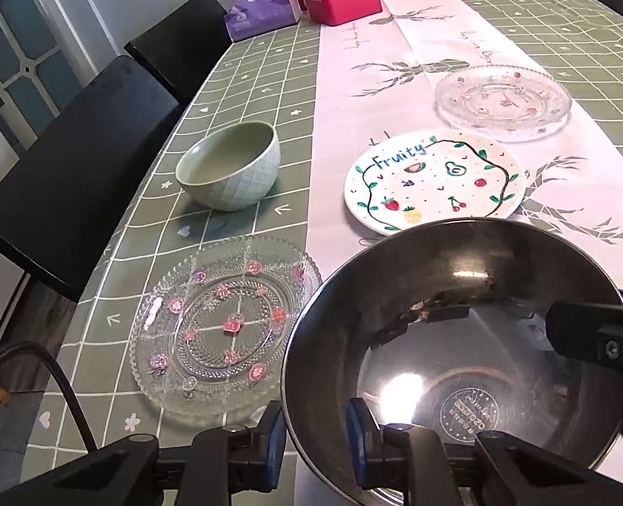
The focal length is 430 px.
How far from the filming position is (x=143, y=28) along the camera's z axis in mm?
1121

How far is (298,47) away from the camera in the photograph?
0.706 meters

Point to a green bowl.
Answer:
(229, 167)

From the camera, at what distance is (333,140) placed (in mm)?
437

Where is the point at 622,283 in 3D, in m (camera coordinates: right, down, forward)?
(0.206, 0.013, 0.227)

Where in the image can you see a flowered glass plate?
(223,327)

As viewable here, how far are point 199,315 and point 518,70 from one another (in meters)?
0.458

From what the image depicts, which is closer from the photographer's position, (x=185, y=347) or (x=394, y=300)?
(x=394, y=300)

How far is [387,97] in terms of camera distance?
0.476 meters

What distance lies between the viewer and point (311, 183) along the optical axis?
391mm

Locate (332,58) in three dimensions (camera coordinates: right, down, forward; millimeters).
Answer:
(30, -305, 617)

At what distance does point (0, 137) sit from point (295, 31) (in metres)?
1.580

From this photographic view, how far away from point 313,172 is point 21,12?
1.566 meters

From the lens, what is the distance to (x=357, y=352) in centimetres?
17.8

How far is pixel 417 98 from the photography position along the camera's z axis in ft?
1.500

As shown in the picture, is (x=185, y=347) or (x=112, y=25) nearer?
(x=185, y=347)

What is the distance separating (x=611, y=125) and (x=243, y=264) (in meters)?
0.388

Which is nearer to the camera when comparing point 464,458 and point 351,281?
point 464,458

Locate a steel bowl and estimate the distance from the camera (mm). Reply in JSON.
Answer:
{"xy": [457, 350], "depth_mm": 180}

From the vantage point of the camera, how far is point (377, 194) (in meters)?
0.346
